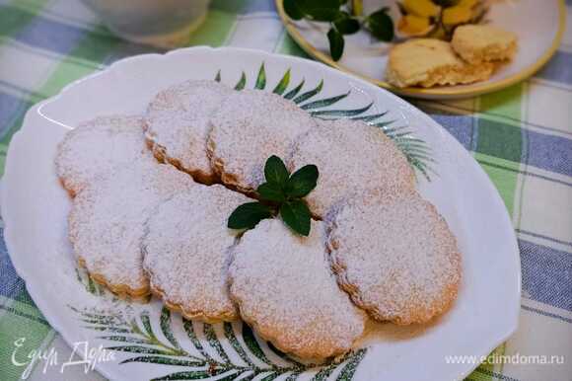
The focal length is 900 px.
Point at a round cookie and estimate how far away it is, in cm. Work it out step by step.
Pixel: (292, 291)
Endpoints: (246, 232), (340, 353)
Apparent size = sqrt((340 - 246)^2 + (353 - 232)^2) = 153 px
True size ≈ 6.9 cm
Depth = focal length * true size / apparent size = 900 * 6.9 / 153 = 40.6 cm
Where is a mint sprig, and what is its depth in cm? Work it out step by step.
Pixel: (279, 198)
Endpoints: (231, 228), (319, 173)
Apparent size = sqrt((319 - 231)^2 + (228 - 173)^2) = 104 px
True size ≈ 4.9 cm
Depth = focal length * true size / apparent size = 900 * 4.9 / 104 = 42.4 cm
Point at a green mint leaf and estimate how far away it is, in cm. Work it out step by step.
Pixel: (248, 215)
Endpoints: (227, 223), (268, 208)
Apparent size = sqrt((268 - 227)^2 + (223 - 208)^2) = 44 px
True size ≈ 2.1 cm
Depth = focal length * true size / apparent size = 900 * 2.1 / 44 = 43.0 cm
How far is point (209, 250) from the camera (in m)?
0.419
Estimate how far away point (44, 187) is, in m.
0.463
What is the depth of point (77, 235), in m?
0.433
